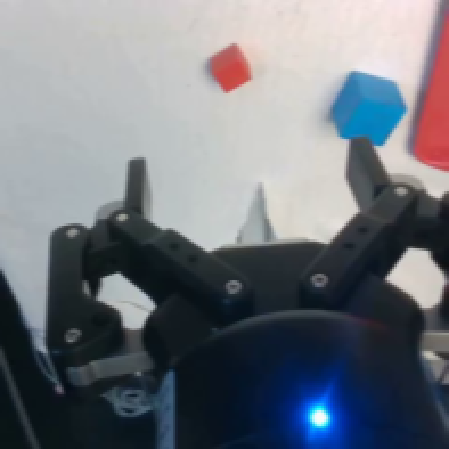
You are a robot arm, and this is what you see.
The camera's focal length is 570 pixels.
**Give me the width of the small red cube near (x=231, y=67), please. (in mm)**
That'd be about 37 millimetres.

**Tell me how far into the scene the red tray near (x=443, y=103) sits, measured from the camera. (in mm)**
Roughly 602 millimetres from the viewpoint.

